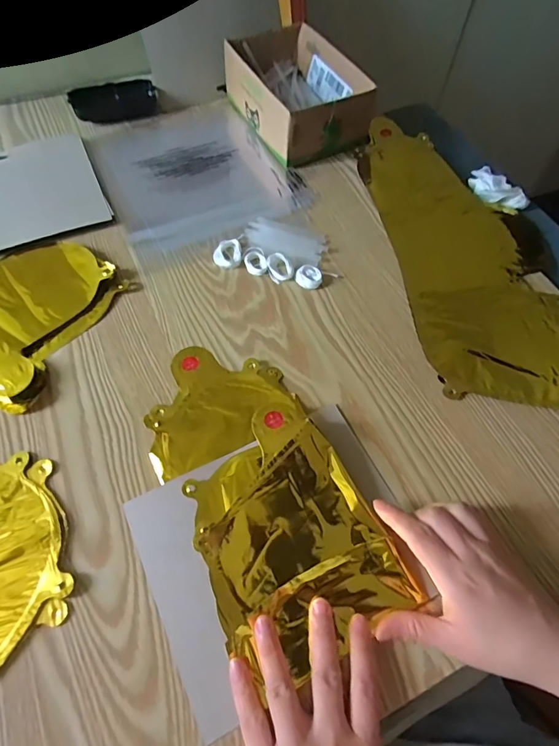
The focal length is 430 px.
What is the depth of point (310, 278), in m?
0.448
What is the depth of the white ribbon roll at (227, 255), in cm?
46.5
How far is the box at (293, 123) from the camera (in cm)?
58.3
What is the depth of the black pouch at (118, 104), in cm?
58.7
